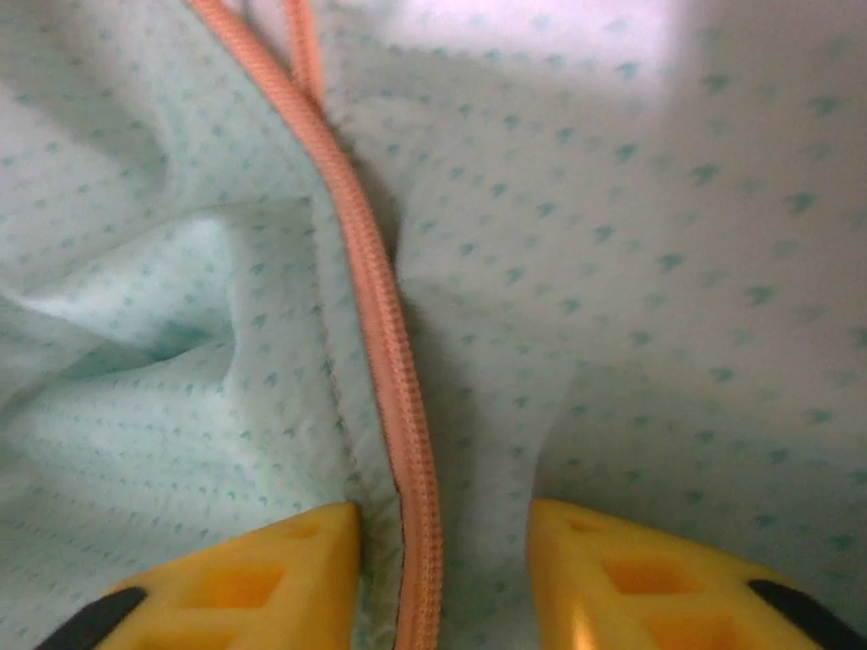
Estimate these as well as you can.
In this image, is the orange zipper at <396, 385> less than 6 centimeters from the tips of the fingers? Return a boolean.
True
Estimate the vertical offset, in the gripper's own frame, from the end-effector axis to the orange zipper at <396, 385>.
Up 2.3 centimeters
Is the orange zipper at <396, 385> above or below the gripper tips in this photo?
Above
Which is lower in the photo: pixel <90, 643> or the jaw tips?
Pixel <90, 643>
